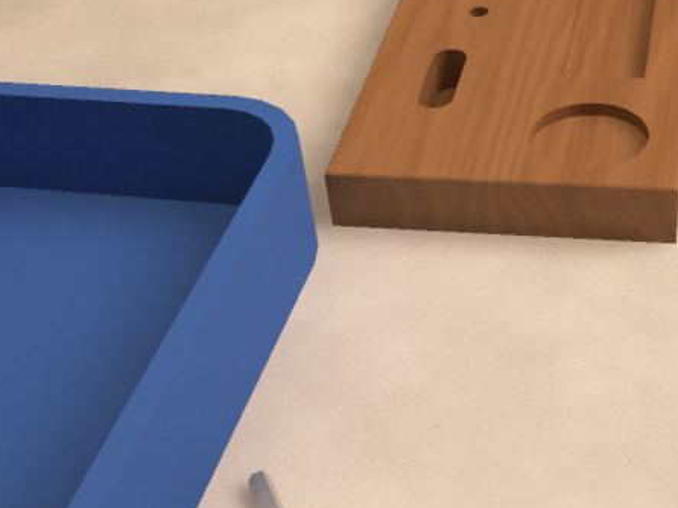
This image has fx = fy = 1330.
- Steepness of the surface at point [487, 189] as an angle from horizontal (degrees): 88 degrees
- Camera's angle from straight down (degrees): 52 degrees
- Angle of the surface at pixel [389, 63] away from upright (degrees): 90 degrees
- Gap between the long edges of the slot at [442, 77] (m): 0.010m
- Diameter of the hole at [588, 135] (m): 0.031m
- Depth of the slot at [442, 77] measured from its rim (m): 0.013m
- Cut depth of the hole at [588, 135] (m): 0.004m
